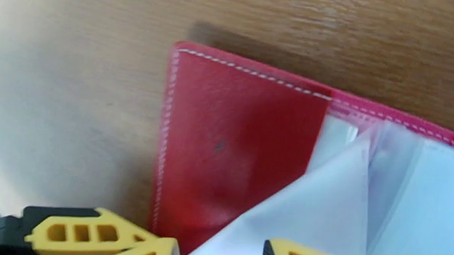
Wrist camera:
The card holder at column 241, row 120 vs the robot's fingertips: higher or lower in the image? The card holder at column 241, row 120 is higher in the image.
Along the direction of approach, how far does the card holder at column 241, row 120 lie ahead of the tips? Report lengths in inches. Roughly 1.4 inches ahead of the tips.
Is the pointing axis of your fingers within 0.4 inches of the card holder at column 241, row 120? No.
